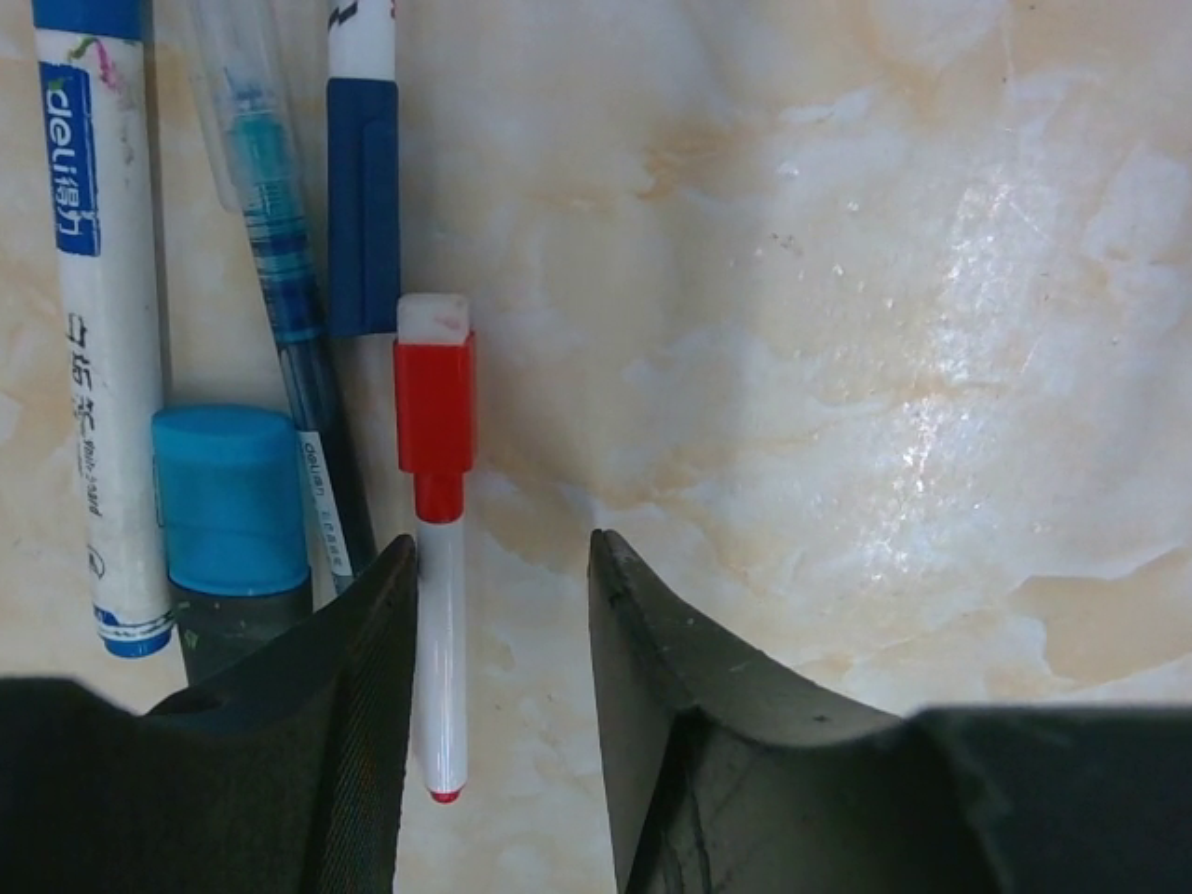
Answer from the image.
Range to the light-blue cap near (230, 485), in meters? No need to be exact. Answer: about 0.14 meters
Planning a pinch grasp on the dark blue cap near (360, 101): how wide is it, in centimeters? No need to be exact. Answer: about 1 centimeter
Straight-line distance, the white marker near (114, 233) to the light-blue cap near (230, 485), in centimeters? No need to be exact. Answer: about 5 centimeters
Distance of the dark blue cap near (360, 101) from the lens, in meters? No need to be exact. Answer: about 0.12 meters
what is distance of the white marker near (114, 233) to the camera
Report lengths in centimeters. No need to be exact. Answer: about 13 centimeters
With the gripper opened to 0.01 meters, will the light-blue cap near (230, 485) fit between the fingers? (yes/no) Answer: no
